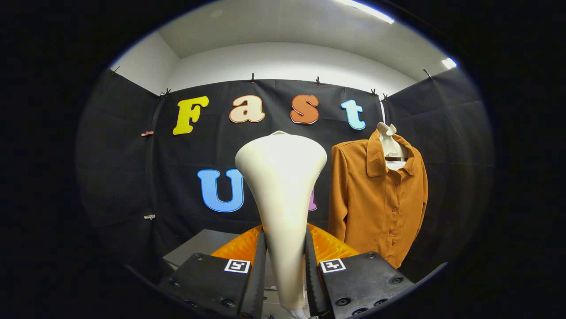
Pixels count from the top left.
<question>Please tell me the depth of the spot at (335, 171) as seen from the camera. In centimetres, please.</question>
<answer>38.4</answer>
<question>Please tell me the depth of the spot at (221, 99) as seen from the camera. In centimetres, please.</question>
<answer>86.2</answer>
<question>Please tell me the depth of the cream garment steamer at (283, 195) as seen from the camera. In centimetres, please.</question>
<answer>11.6</answer>
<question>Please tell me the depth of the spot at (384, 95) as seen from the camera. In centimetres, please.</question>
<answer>106.1</answer>
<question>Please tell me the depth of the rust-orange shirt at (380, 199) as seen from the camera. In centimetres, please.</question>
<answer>34.3</answer>
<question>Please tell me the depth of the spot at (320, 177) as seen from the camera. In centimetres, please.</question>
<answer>90.3</answer>
